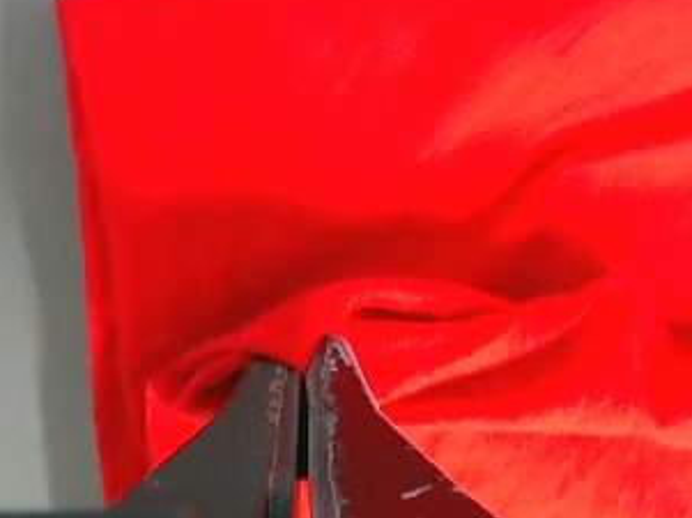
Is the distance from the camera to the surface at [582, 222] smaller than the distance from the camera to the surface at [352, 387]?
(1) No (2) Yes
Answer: 1
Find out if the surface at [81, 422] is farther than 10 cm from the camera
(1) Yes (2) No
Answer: 1
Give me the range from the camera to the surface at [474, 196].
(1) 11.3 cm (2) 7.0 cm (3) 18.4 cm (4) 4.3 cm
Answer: 3
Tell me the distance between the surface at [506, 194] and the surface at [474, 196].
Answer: 0.7 cm
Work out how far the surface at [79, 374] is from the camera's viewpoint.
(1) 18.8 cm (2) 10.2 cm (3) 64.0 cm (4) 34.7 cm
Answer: 1
